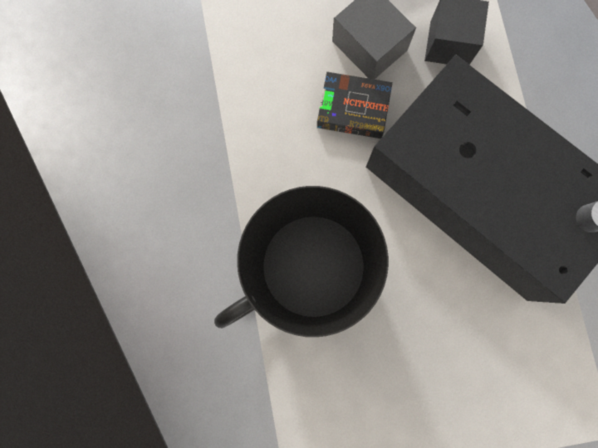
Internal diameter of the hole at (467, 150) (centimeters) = 1.3
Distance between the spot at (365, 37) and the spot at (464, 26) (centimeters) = 8.2
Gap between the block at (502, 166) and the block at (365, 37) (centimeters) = 4.3
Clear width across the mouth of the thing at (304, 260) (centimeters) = 9.6
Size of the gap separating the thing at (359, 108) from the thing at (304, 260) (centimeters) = 7.7
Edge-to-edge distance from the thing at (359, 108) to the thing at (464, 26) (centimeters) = 4.2
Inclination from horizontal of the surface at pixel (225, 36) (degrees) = 0
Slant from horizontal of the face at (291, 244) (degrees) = 0
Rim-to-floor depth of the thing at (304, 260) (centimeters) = 9.5
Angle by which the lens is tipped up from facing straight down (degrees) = 8
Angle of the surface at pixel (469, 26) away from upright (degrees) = 90
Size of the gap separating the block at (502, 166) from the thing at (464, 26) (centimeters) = 2.3
